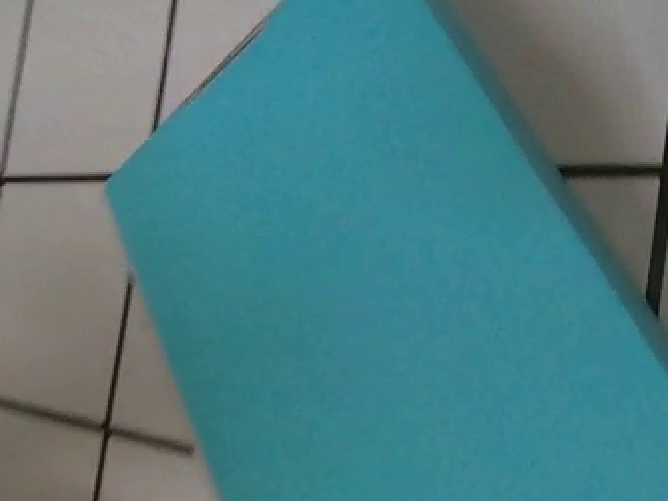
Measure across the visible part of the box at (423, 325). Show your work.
Physical size ≈ 13.1 cm
Edge pixels: (207, 462), (592, 219)
Size in pixels = √((592 − 207)² + (462 − 219)²) = 455 px
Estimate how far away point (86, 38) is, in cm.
34.0
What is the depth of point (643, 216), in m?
0.21
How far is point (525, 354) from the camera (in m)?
0.19
